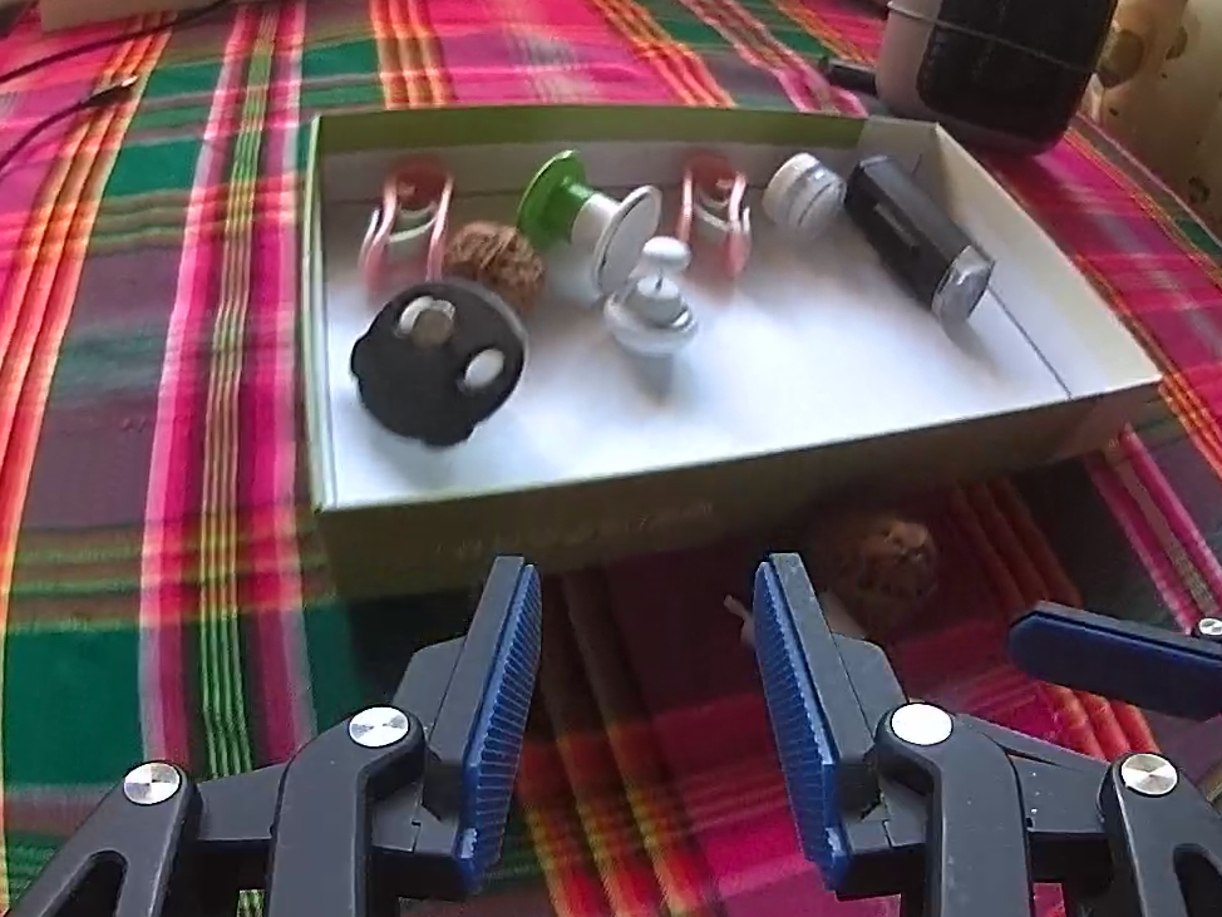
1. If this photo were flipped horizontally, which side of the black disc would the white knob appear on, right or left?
Left
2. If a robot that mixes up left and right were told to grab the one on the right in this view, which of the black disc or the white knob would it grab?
The black disc
